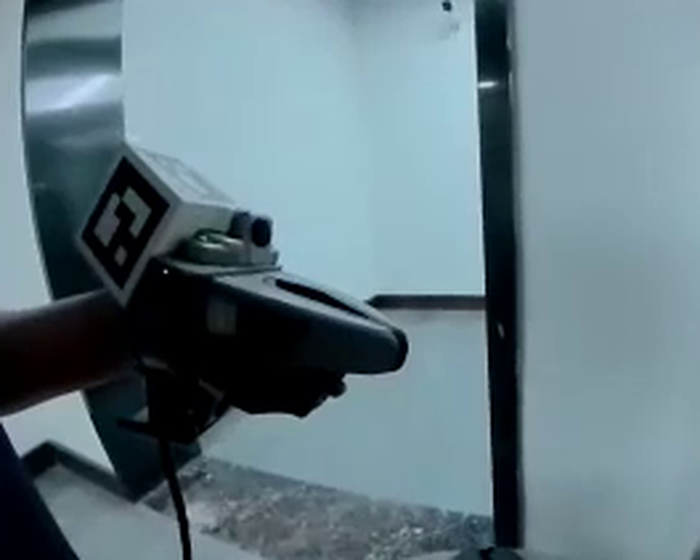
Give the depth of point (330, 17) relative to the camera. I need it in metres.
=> 3.67 m
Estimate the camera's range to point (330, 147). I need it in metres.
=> 3.75 m
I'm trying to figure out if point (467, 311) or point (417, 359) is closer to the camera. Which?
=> Point (417, 359)
